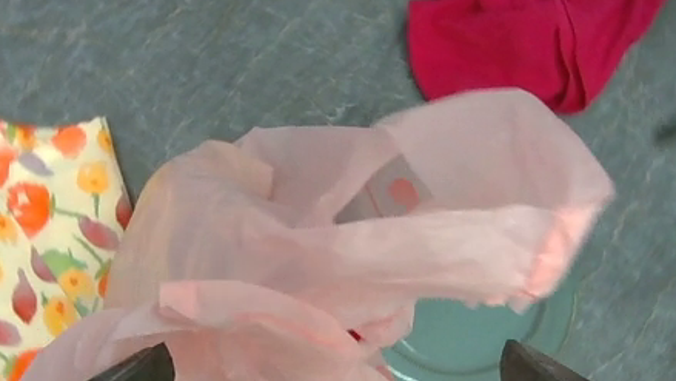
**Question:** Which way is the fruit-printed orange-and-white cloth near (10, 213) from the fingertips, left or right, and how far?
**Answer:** left 0.248 m

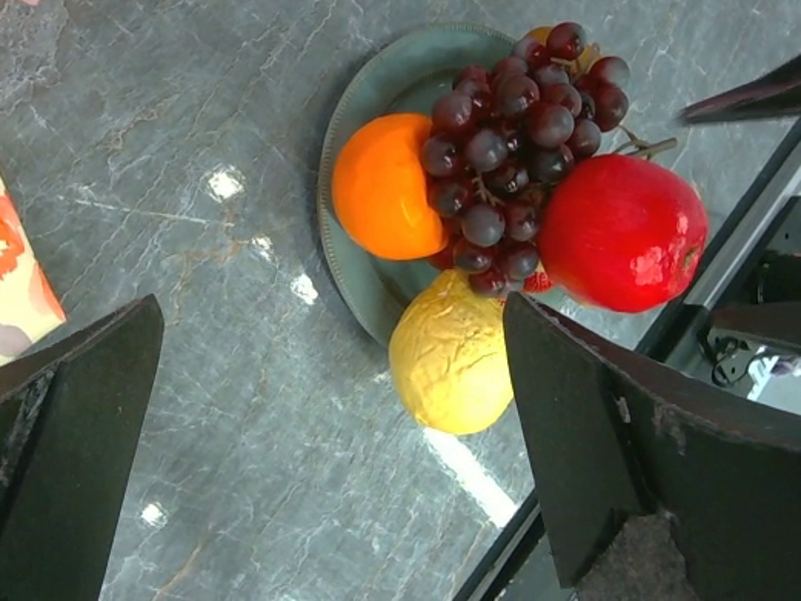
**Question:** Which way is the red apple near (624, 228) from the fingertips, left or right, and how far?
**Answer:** right 0.132 m

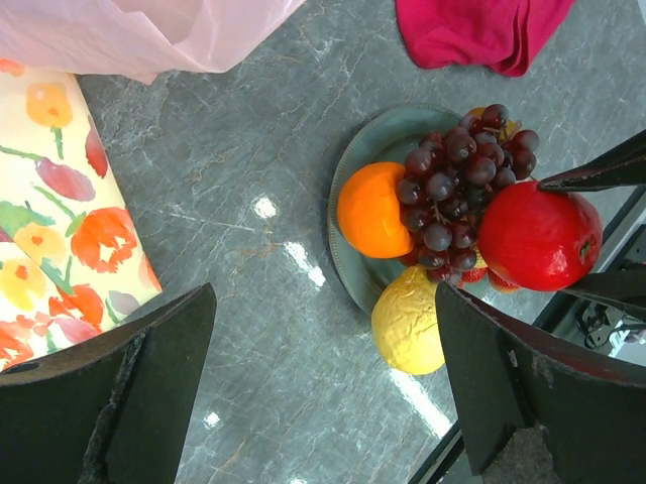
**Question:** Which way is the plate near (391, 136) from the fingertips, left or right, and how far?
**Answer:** right 0.060 m

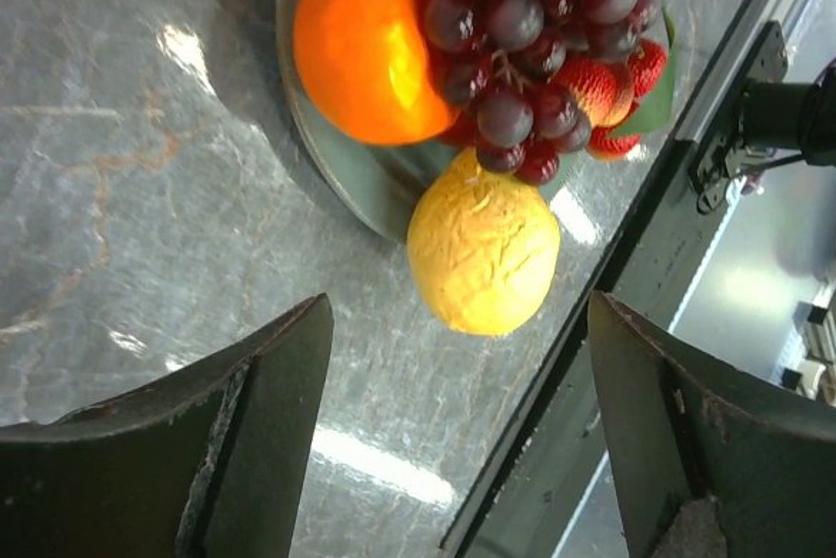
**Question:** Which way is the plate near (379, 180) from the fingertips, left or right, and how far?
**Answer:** left 0.040 m

